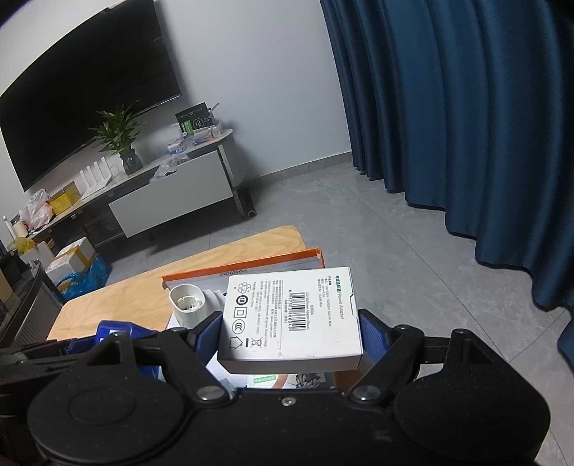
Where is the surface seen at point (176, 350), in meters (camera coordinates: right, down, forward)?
(-0.037, 0.032, 0.077)

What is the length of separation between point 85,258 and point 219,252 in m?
1.191

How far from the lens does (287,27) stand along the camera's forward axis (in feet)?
3.647

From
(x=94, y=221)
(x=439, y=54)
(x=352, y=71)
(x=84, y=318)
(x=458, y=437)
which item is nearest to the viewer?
(x=458, y=437)

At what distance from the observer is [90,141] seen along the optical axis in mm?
1167

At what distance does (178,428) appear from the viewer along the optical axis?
43 mm

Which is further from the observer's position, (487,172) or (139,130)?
(139,130)

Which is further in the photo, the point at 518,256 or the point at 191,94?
the point at 191,94

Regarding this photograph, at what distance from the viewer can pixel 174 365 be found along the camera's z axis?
68 millimetres

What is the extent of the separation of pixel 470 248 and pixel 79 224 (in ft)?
6.203

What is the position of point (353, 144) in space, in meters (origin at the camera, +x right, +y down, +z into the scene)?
(0.370, -0.627, 1.437)

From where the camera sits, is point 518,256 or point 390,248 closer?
point 518,256

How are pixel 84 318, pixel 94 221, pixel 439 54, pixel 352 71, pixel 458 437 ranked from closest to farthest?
pixel 458 437 → pixel 84 318 → pixel 439 54 → pixel 352 71 → pixel 94 221

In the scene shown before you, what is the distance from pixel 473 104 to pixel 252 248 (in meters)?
0.762

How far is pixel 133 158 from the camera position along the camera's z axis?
1196 millimetres

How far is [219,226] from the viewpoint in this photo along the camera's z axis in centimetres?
139.5

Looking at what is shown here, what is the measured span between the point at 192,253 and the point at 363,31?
1.314 m

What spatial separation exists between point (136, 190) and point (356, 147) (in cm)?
120.7

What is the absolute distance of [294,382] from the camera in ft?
0.676

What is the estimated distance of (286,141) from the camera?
1.546m

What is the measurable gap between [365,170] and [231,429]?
1.599m

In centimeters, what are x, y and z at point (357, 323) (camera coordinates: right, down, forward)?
(3.2, 3.3, 12.1)

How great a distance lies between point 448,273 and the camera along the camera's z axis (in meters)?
0.764
